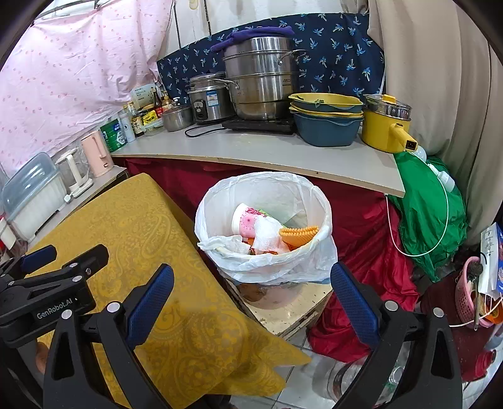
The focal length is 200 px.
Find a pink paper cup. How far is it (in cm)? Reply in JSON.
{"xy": [247, 221], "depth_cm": 43.9}
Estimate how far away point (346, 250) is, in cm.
68.5
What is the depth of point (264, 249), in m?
0.35
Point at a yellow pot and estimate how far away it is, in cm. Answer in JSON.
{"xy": [383, 129], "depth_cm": 44.7}
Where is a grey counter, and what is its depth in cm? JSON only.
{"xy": [251, 151], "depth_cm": 54.1}
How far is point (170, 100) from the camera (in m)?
1.07
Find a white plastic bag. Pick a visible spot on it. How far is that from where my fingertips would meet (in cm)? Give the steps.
Where the fingertips would meet: at (254, 265), depth ≈ 12.9 cm
White plastic bag: at (217, 207), depth ≈ 41.1 cm
Forward = object depth - fingertip depth = 41.1 - 12.9 = 28.2 cm
Right of the fingertips ≈ -7.7 cm
Down from the fingertips ≈ -4.6 cm
Total distance = √(forward² + right² + down²) = √(28.2² + (-7.7)² + (-4.6)²) = 29.6 cm
